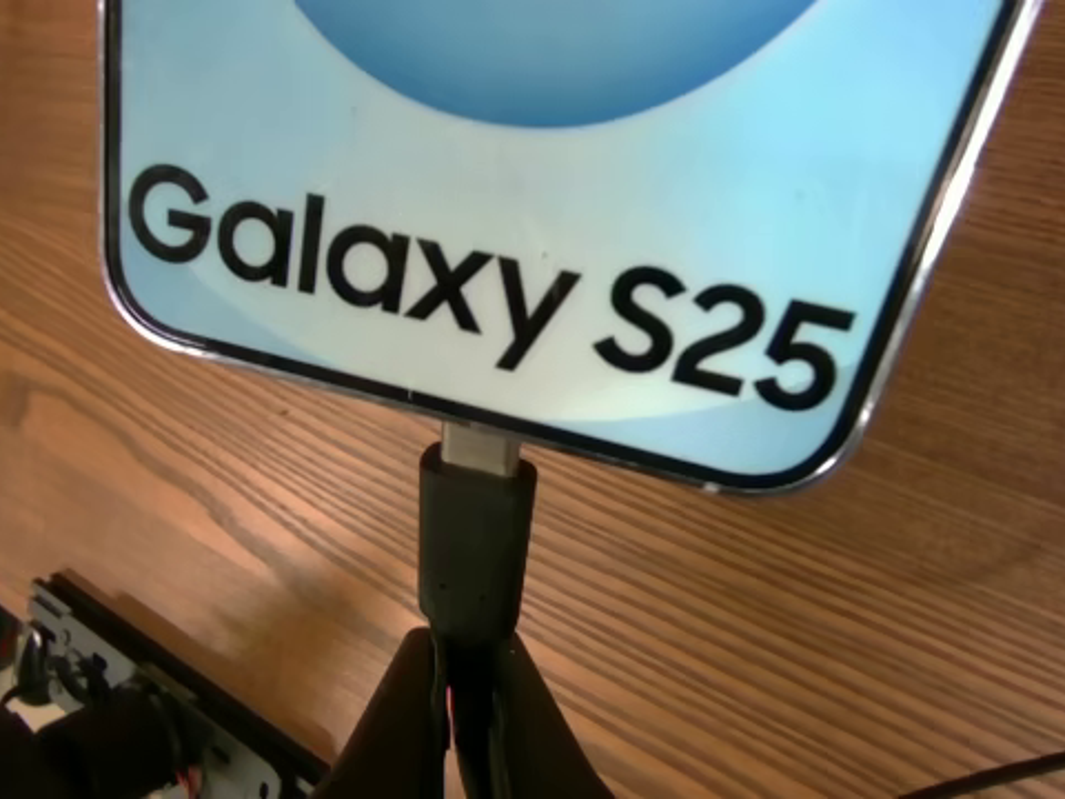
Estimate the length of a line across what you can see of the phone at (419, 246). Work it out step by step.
Physical size ≈ 6.8 cm
Opposite edges: (105, 246), (941, 246)
Size in the image = 941 - 105 = 836 px
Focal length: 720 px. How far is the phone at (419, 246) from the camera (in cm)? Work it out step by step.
Depth = focal length · physical size / size in the image = 720 · 6.8 / 836 = 5.9 cm
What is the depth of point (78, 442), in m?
0.493
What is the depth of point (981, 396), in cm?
25.4
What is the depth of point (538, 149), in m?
0.056
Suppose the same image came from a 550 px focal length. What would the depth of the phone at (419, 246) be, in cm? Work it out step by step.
Depth = focal length · physical size / size in the image = 550 · 6.8 / 836 = 4.5 cm
